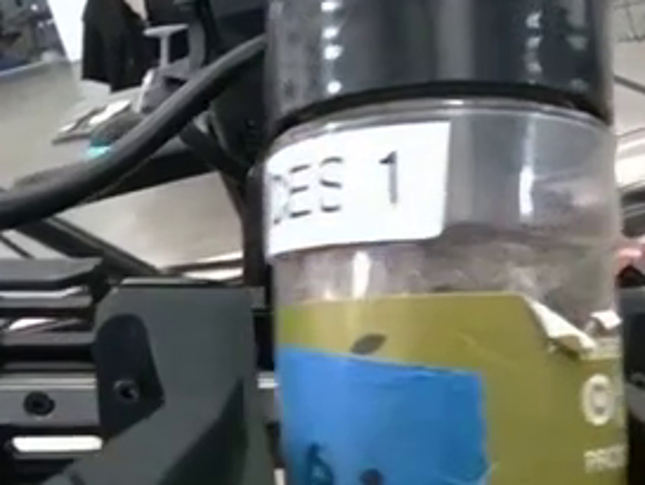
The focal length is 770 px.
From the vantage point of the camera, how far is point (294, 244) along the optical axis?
0.281 ft

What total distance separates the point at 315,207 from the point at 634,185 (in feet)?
2.191

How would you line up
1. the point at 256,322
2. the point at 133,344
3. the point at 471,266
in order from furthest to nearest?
the point at 256,322, the point at 133,344, the point at 471,266

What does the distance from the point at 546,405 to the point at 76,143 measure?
1258mm

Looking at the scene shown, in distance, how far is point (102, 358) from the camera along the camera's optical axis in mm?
142

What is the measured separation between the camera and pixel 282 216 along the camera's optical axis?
89 mm

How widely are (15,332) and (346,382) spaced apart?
109mm

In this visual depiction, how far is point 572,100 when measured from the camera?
8.3cm

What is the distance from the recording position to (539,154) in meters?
0.080

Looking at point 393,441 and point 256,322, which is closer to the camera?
point 393,441

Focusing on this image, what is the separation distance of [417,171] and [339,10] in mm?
21

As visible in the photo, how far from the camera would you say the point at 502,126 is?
0.079 metres

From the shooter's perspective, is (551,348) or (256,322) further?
(256,322)

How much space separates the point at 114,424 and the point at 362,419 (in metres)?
0.081

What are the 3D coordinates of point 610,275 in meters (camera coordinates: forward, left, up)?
(0.084, -0.032, -0.004)

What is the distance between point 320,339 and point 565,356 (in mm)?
26

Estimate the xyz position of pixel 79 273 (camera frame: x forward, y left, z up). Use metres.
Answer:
(0.156, 0.049, -0.006)

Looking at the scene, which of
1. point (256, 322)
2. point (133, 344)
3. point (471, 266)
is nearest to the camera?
point (471, 266)

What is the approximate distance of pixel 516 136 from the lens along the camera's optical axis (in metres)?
0.080

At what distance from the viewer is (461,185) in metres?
0.078

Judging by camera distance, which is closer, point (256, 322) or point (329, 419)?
point (329, 419)

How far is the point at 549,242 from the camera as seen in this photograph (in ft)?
0.258

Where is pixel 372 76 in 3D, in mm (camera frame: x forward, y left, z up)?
(82, -5, 17)
